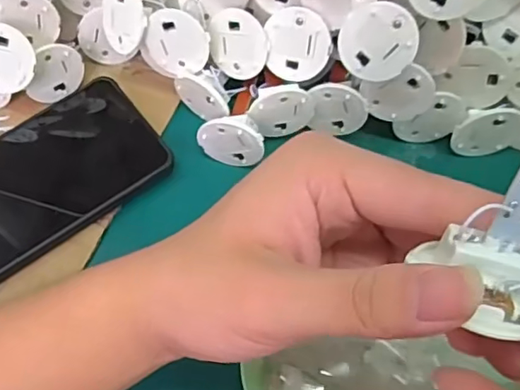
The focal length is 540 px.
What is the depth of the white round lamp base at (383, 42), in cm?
27.8
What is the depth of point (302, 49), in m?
0.296
